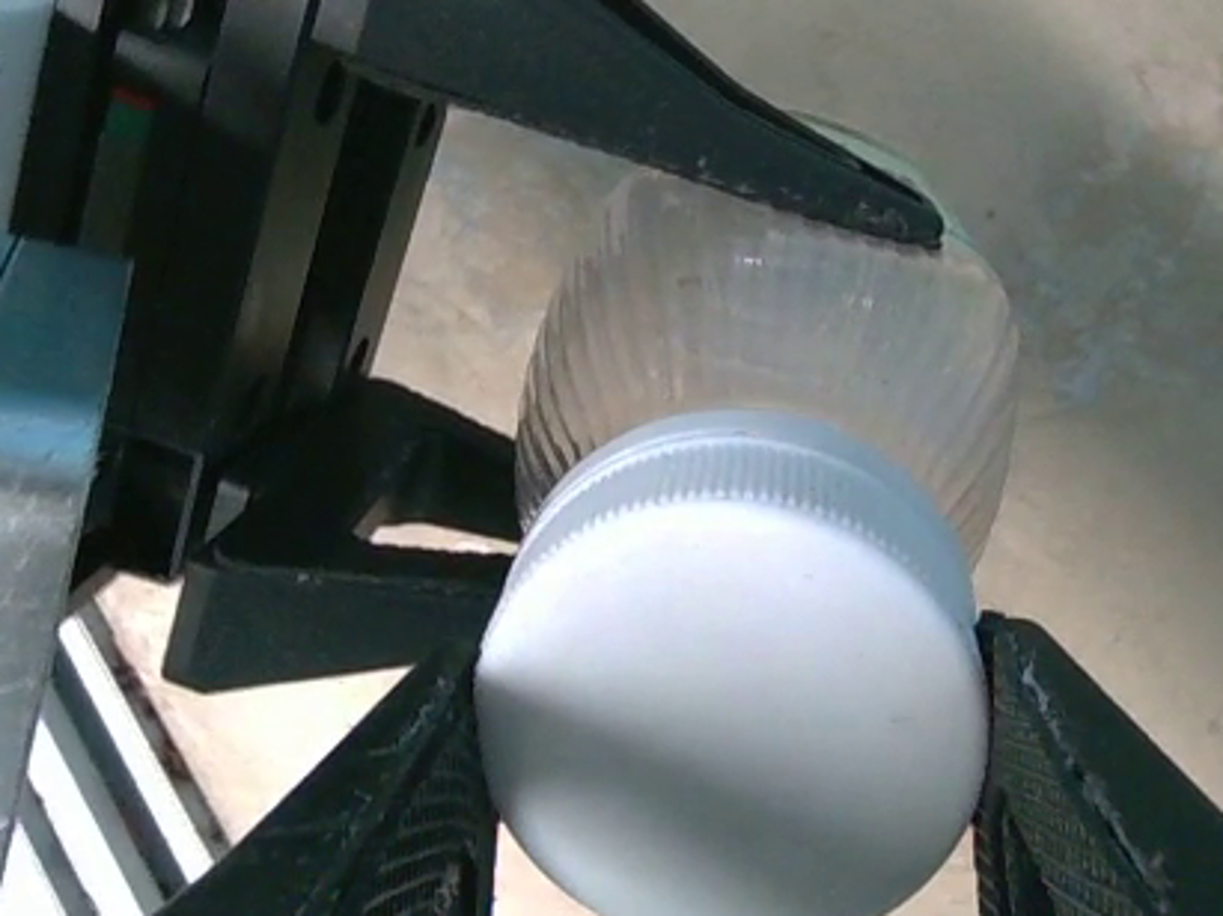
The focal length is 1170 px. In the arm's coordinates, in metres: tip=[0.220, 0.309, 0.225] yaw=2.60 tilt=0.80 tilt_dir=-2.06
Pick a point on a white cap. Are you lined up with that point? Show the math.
White cap: pixel (730, 703)
Spot straight below the gripper: (738, 690)
Offset right in the image ≈ 0.000 m
Offset up in the image ≈ 0.000 m
Image right, in the arm's axes = (cos(yaw), sin(yaw)) = (cos(2.60), sin(2.60)) = (-0.857, 0.516)
Image up, in the arm's axes = (-sin(yaw), cos(yaw)) = (-0.516, -0.857)
Move = offset right × image right + offset up × image up = 0.000 × (-0.857, 0.516) + 0.000 × (-0.516, -0.857) = (0.000, 0.000) m
Target = tip + move = (0.220, 0.309) + (0.000, 0.000) = (0.220, 0.309) m
Distance to move = √(0.000² + 0.000²) = 0.000 m
Lined up (within 0.02 m)? 0.000 < 0.02, so yes
